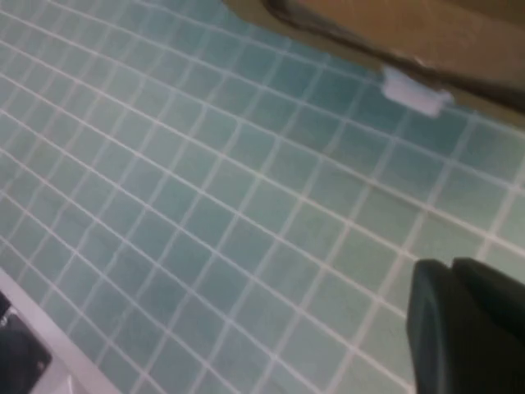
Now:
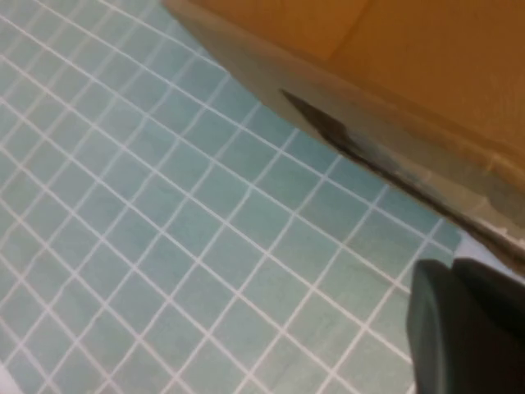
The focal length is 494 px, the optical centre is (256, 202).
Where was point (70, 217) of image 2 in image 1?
[88, 171]
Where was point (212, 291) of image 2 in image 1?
[216, 215]
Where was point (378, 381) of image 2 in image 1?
[364, 265]
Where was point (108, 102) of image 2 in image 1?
[112, 71]
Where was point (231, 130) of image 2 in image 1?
[221, 77]
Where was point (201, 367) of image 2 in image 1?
[211, 278]
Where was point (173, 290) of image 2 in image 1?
[182, 219]
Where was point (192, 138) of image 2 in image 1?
[187, 90]
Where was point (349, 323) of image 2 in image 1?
[335, 222]
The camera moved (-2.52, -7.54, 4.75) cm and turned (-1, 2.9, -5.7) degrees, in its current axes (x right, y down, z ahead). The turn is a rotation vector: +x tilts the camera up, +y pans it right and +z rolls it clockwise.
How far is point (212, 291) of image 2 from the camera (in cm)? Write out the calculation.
In image 1: (216, 215)
Lens distortion: small
Without the rotation = (216, 215) rotated by (1, -2.9, 5.7) degrees = (190, 201)
Parallax in y = 201 - 291 = -90 px
Pixels from centre = 201 - 202 = -1 px
Depth = (focal length * move down - pixels from centre * move ahead) / parallax = (494 * (-7.54) - (-1) * 4.75) / (-90) = (-3724.76 - (-4.75)) / (-90) = -3720.01 / (-90) = 41.3 cm
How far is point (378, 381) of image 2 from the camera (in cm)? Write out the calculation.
In image 1: (364, 265)
Lens distortion: small
Without the rotation = (364, 265) rotated by (1, -2.9, 5.7) degrees = (332, 265)
Parallax in y = 265 - 381 = -116 px
Pixels from centre = 265 - 202 = 63 px
Depth = (focal length * move down - pixels from centre * move ahead) / parallax = (494 * (-7.54) - 63 * 4.75) / (-116) = (-3724.76 - 299.25) / (-116) = -4024.01 / (-116) = 34.7 cm
